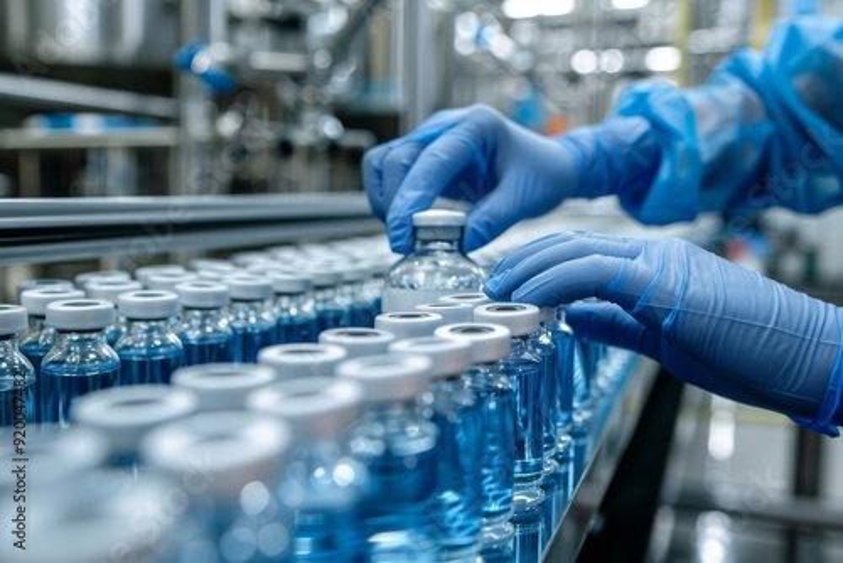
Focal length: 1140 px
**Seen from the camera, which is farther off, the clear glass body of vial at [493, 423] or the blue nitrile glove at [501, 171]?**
The blue nitrile glove is deeper.

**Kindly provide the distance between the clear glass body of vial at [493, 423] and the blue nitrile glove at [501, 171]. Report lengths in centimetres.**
About 30.5 centimetres apart.

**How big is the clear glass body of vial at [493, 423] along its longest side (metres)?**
My estimate is 0.080 metres.

